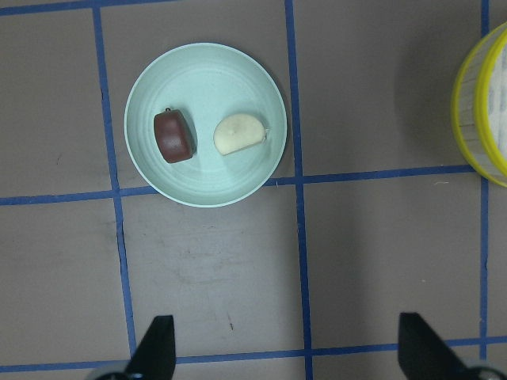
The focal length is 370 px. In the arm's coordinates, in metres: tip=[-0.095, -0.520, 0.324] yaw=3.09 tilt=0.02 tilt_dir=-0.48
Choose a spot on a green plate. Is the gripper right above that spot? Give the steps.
Green plate: pixel (211, 82)
Going straight down, the gripper lands at: (269, 210)
Error right in the image ~ -0.073 m
Error up in the image ~ 0.166 m
Image right, in the arm's axes = (cos(yaw), sin(yaw)) = (cos(3.09), sin(3.09)) = (-0.999, 0.052)
Image up, in the arm's axes = (-sin(yaw), cos(yaw)) = (-0.052, -0.999)
Move = error right * image right + error up * image up = -0.073 * (-0.999, 0.052) + 0.166 * (-0.052, -0.999) = (0.064, -0.170) m
New position = tip + move = (-0.095, -0.520) + (0.064, -0.170) = (-0.031, -0.690) m
Distance to move = sqrt(0.064**2 + (-0.170)**2) = 0.182 m
Lined up (within 0.02 m)? 0.182 >= 0.02, so no
